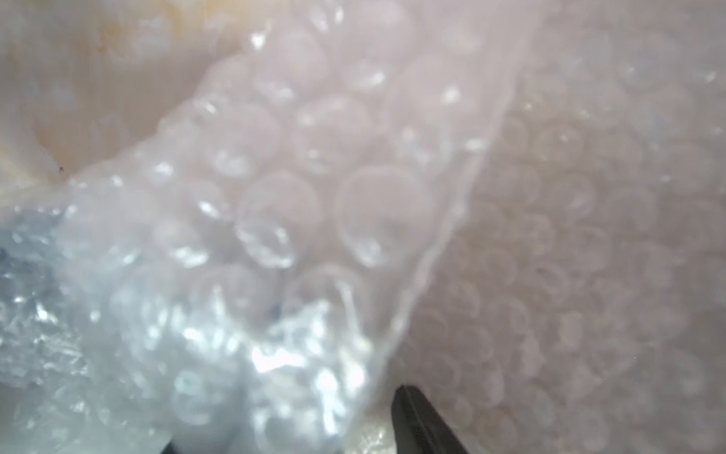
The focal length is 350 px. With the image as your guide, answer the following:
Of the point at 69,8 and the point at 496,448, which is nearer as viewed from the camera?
the point at 496,448

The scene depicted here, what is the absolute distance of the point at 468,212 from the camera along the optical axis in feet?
0.315

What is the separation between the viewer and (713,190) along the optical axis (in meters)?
0.082

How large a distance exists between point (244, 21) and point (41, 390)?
0.390 ft

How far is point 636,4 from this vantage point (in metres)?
0.082

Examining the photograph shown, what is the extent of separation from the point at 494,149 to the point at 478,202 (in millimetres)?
13

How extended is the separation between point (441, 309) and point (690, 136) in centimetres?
6.3

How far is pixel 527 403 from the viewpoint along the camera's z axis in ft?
0.317

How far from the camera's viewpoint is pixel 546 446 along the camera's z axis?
96mm

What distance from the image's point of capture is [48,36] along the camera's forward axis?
0.459 ft

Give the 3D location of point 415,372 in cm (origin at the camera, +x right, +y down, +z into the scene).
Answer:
(1.4, 3.8, 10.3)

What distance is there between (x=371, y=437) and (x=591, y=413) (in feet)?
0.184

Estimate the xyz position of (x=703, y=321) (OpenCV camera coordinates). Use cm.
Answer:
(7.0, 1.8, 8.5)

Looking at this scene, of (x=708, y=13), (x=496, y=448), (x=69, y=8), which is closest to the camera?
(x=708, y=13)

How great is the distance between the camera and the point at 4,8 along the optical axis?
0.148m

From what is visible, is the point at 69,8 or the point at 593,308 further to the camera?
the point at 69,8

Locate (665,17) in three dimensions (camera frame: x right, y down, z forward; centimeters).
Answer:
(6.2, -4.1, 8.1)

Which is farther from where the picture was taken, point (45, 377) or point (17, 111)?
point (17, 111)

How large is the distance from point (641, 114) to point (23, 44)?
9.44 inches

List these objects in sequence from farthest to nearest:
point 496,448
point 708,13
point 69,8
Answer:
point 69,8
point 496,448
point 708,13

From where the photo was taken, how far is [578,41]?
0.281 ft

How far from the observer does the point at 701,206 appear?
0.083 metres
